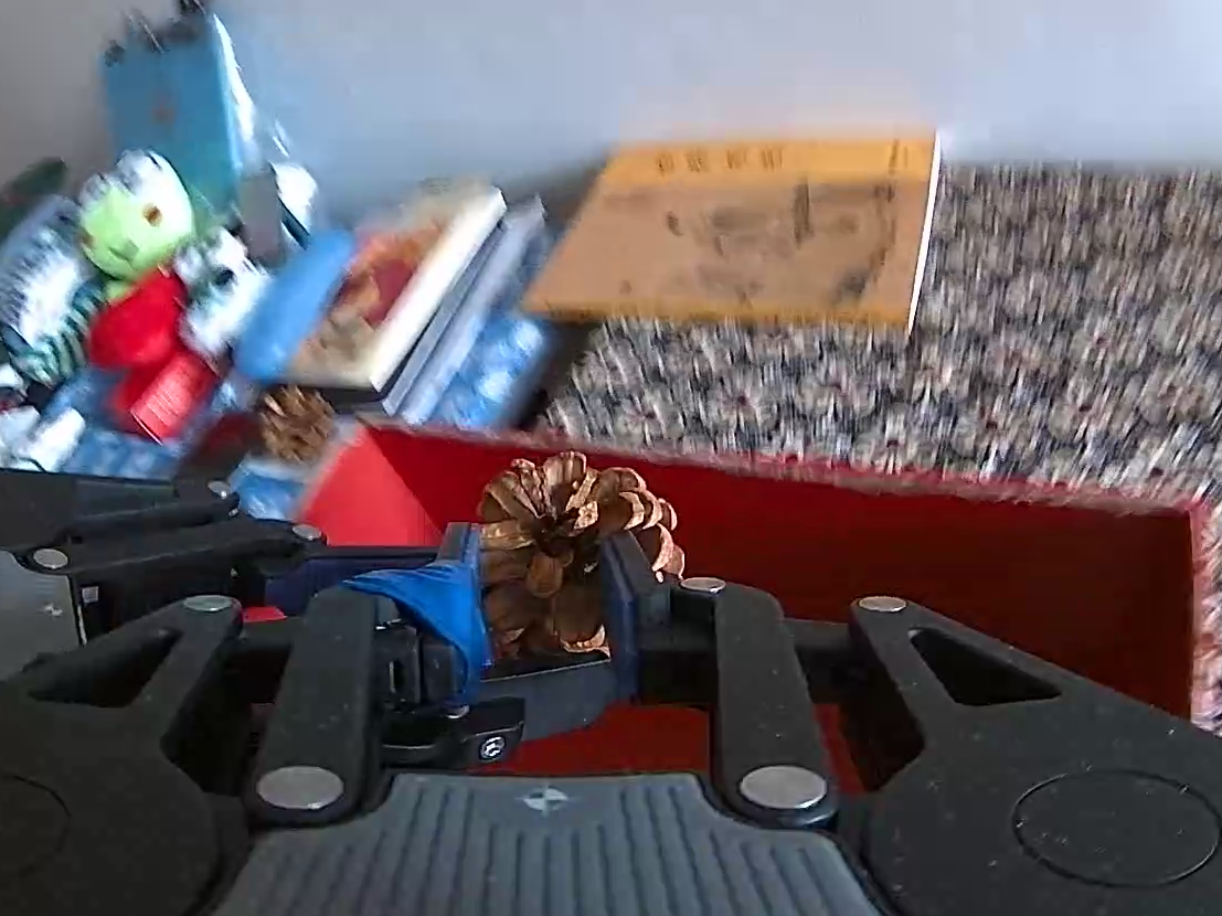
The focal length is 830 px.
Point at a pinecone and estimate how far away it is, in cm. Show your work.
Pixel: (294, 416)
Edges: (284, 461), (304, 389)
Apparent span = sqrt((304 - 284)^2 + (461 - 389)^2) = 75 px
Actual span: about 5.0 cm
Depth = focal length * actual span / apparent span = 830 * 5.0 / 75 = 55.3 cm
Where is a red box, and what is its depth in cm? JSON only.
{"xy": [1085, 581], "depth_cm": 19.0}
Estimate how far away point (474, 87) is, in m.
0.66
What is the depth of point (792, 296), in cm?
44.9
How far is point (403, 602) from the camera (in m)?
0.10
